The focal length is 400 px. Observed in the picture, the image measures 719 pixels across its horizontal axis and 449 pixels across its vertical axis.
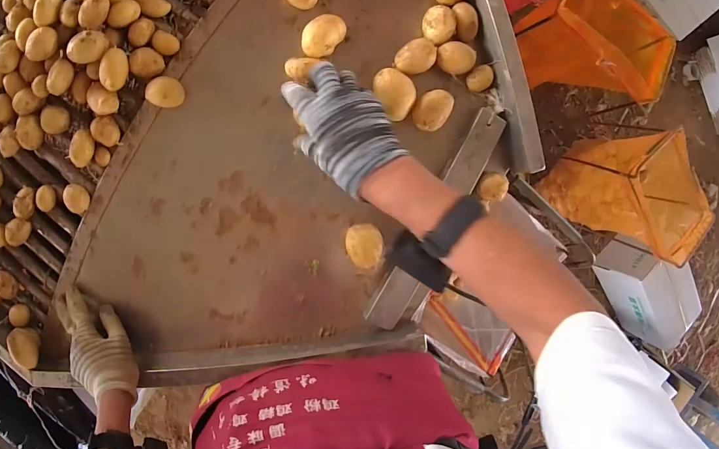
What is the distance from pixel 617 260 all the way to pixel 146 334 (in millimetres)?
1321

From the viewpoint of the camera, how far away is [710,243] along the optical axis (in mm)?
1272

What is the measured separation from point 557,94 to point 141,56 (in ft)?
4.000

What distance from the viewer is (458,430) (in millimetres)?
340

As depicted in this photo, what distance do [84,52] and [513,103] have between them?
0.512 m

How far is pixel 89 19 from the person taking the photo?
0.332 meters

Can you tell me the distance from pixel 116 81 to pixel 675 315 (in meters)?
1.597

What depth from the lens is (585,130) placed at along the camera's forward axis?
1.187 metres

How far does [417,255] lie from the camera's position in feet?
1.230

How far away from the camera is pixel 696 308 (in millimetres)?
1032

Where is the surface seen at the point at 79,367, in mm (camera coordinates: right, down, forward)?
(-340, 176, 375)

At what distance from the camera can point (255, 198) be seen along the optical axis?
461 millimetres

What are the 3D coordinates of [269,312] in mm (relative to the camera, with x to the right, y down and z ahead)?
(-114, 111, 486)

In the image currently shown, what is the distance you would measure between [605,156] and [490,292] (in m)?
0.871

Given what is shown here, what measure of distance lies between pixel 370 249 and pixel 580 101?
112.4 cm

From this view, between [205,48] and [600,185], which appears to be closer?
[205,48]

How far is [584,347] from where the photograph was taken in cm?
25.4

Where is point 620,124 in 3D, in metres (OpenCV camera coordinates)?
(0.957, -0.362, 1.209)

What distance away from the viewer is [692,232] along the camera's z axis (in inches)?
28.03
